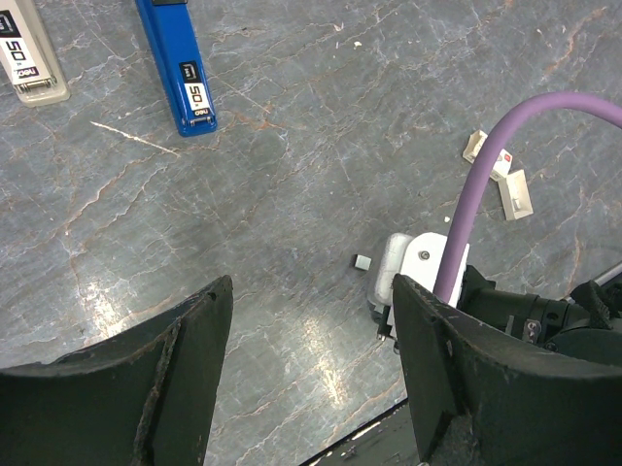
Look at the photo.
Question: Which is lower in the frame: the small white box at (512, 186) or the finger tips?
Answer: The finger tips.

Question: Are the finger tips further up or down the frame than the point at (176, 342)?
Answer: Up.

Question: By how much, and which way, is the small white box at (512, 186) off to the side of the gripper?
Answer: Right 22.6 cm.

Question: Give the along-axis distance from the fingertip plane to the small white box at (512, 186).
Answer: 23.8 cm.

